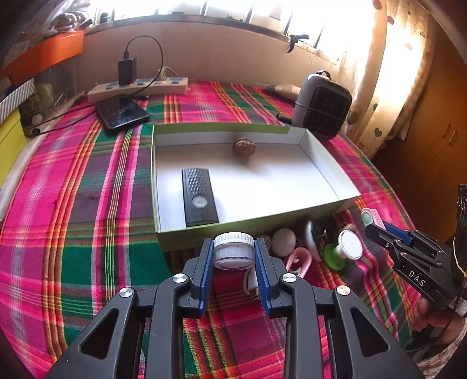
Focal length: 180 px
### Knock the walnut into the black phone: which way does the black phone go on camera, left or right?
left

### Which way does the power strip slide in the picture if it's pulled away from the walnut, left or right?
left

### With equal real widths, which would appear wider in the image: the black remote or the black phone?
the black remote

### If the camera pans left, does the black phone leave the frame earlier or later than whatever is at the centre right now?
later

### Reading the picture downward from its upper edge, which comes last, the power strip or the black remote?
the black remote

